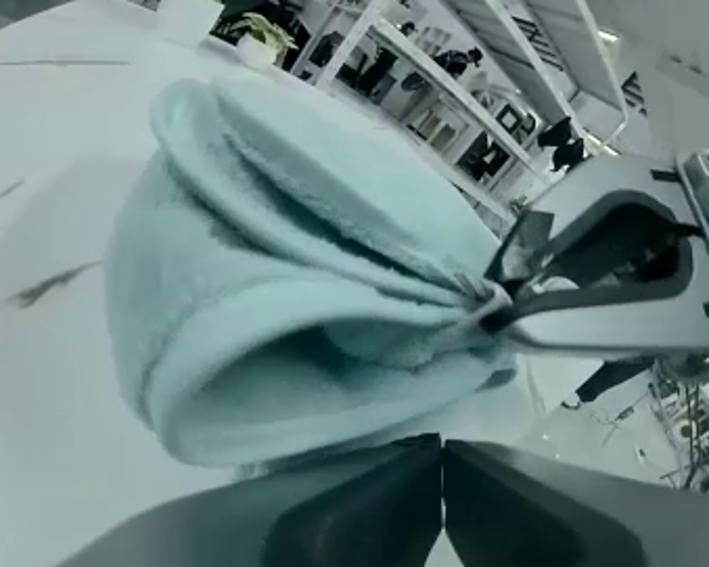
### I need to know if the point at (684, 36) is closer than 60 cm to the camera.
no

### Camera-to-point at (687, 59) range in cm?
148.9 cm

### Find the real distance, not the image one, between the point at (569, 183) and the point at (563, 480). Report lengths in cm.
11.1 cm

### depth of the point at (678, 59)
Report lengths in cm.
158.5 cm

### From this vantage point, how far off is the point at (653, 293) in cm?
8.3 cm

